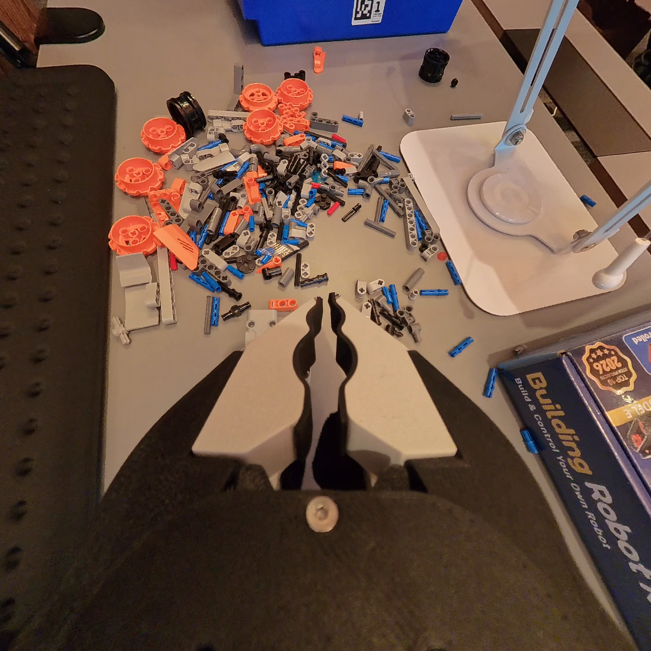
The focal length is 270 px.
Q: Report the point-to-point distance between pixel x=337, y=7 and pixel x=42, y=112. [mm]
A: Approx. 335 mm.
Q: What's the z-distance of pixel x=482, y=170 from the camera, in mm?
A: Approx. 285 mm.
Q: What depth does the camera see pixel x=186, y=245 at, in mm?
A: Approx. 221 mm.
